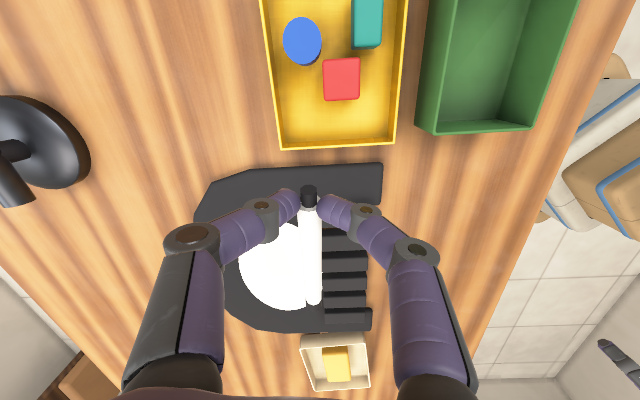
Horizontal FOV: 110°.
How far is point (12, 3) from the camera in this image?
203mm

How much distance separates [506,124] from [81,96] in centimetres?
43.2

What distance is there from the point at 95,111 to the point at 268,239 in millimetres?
280

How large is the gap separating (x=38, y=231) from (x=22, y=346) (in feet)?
7.55

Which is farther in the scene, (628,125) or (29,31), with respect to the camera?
(628,125)

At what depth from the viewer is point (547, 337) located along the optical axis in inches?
68.63

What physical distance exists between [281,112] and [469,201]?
0.849ft

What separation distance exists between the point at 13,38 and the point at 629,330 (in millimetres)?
2832

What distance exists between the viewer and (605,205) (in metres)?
0.44

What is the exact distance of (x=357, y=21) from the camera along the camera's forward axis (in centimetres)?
18.4

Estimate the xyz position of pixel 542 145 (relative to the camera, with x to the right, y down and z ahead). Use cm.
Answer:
(25.5, -6.2, 25.9)

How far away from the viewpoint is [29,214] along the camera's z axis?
0.31m

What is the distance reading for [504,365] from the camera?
1931mm

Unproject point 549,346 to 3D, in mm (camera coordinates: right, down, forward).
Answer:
(1822, 1163, 1798)

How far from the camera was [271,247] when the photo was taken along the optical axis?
31.4 centimetres

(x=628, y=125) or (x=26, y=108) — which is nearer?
(x=26, y=108)

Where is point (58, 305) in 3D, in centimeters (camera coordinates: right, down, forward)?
(-45.6, 18.4, 39.5)

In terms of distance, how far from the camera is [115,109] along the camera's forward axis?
0.802 feet

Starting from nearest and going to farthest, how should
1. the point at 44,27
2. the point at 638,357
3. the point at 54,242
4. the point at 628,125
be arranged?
the point at 44,27
the point at 54,242
the point at 628,125
the point at 638,357

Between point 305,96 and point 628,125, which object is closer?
point 305,96

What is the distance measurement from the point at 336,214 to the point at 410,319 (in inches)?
2.53

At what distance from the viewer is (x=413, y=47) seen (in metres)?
0.22

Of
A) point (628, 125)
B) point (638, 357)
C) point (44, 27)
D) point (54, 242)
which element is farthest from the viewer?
point (638, 357)
